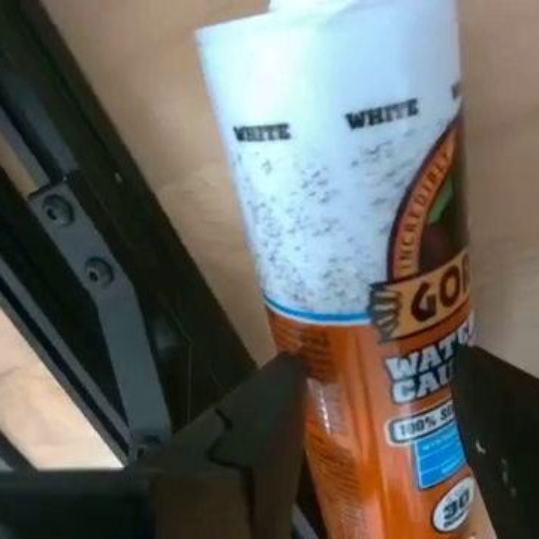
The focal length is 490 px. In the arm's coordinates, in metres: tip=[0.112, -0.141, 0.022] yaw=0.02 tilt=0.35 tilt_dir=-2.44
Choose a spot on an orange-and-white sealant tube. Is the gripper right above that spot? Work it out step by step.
Orange-and-white sealant tube: at (363, 285)
Where the gripper would land: (374, 358)
Error right in the picture ≈ -0.004 m
Error up in the picture ≈ 0.018 m
Picture right, in the arm's axes = (cos(yaw), sin(yaw)) = (cos(0.02), sin(0.02)) = (1.000, 0.020)
Picture up, in the arm's axes = (-sin(yaw), cos(yaw)) = (-0.020, 1.000)
Move = error right · picture right + error up · picture up = -0.004 · (1.000, 0.020) + 0.018 · (-0.020, 1.000) = (-0.004, 0.018) m
New position = tip + move = (0.112, -0.141) + (-0.004, 0.018) = (0.108, -0.123) m
Distance to move = √((-0.004)² + 0.018²) = 0.018 m
Lined up (within 0.02 m)? 0.018 < 0.02, so yes
